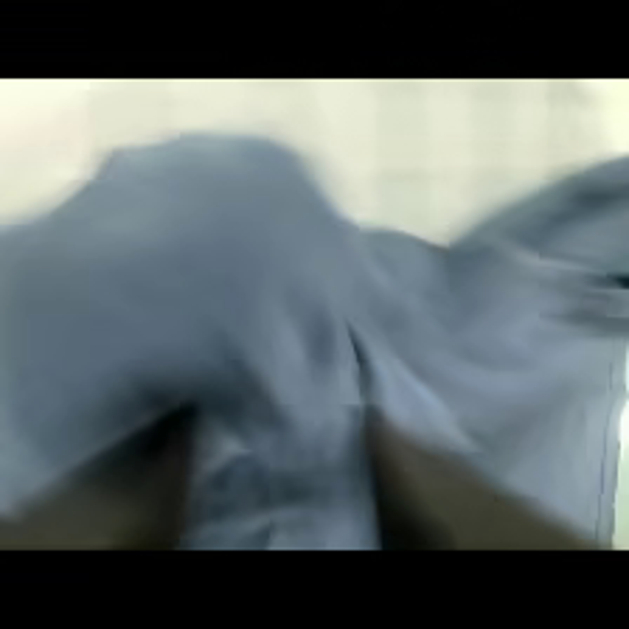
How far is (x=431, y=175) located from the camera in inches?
15.38

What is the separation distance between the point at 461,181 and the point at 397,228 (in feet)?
0.203

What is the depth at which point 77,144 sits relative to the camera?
0.273 meters

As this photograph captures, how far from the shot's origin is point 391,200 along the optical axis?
373 millimetres

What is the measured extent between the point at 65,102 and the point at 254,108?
9.0cm

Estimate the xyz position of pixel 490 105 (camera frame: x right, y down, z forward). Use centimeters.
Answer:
(12.2, -13.6, 41.7)

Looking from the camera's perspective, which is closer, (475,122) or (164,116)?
(164,116)

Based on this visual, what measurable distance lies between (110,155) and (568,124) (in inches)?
13.01

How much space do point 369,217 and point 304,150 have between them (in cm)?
5.3

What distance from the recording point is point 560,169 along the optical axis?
0.462 meters

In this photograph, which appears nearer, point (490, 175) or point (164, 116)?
point (164, 116)

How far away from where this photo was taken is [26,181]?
0.860 ft

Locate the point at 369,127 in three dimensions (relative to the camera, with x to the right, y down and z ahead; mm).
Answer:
(41, -106, 362)

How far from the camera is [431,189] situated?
39.1cm

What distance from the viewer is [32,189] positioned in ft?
0.864

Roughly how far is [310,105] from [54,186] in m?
0.137

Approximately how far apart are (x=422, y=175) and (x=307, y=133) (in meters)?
0.083

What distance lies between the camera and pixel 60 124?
0.269m

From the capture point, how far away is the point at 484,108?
1.362 ft

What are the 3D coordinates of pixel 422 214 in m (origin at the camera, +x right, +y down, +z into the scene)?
(0.074, -0.064, 0.388)
